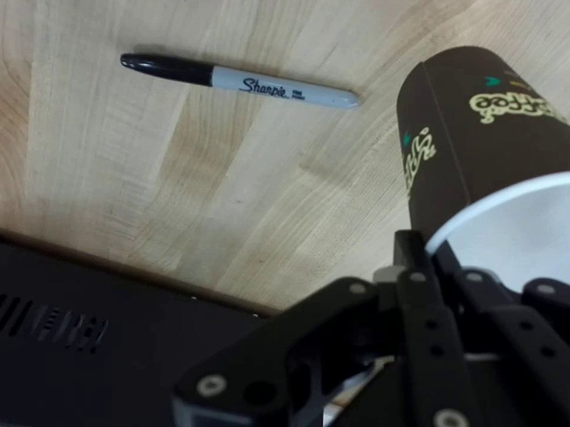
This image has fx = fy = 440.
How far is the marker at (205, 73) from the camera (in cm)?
25.3
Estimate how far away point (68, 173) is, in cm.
32.9
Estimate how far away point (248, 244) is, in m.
0.390
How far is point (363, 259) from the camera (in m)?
0.404
